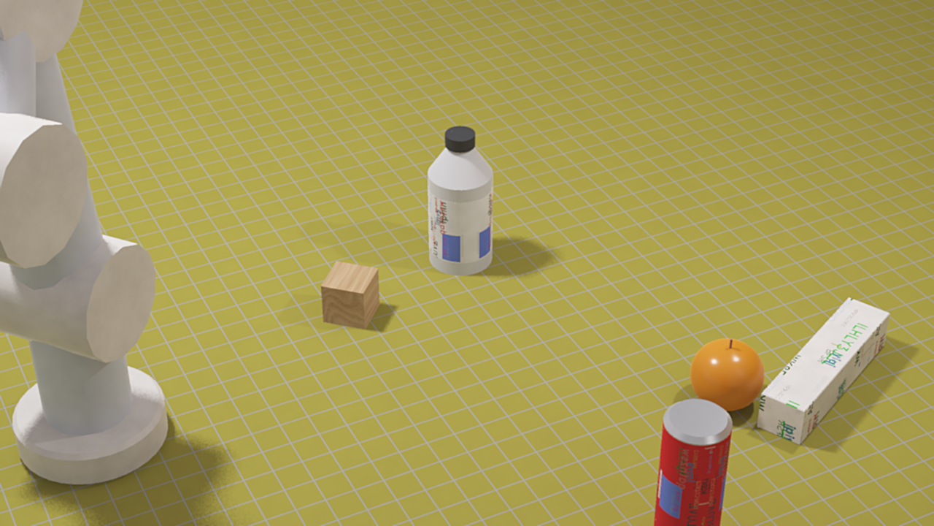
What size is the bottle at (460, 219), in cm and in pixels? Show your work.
Real size ≈ 15.5 cm
Opposite edges: (460, 126), (460, 275)
Size in pixels = 275 − 126 = 149 px
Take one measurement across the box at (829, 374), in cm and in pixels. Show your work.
Real size ≈ 5.4 cm
Opposite edges: (801, 351), (846, 388)
Size in pixels = √((846 − 801)² + (388 − 351)²) = 58 px
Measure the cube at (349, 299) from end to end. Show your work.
Real size ≈ 6.0 cm
Opposite edges: (345, 325), (355, 264)
Size in pixels = √((355 − 345)² + (325 − 264)²) = 62 px
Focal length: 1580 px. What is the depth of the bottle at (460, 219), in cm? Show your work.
Depth = focal length × real size / size in pixels = 1580 × 15.5 / 149 = 164.4 cm
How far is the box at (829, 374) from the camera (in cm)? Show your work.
Depth = focal length × real size / size in pixels = 1580 × 5.4 / 58 = 147.1 cm
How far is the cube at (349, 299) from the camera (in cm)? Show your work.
Depth = focal length × real size / size in pixels = 1580 × 6.0 / 62 = 152.9 cm
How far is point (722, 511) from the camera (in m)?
1.327
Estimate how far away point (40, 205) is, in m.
1.061
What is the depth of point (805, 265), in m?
1.620
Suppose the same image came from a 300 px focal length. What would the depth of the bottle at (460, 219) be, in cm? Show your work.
Depth = focal length × real size / size in pixels = 300 × 15.5 / 149 = 31.2 cm
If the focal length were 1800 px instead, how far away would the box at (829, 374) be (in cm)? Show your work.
Depth = focal length × real size / size in pixels = 1800 × 5.4 / 58 = 167.6 cm
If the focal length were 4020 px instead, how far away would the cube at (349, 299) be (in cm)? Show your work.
Depth = focal length × real size / size in pixels = 4020 × 6.0 / 62 = 389.0 cm
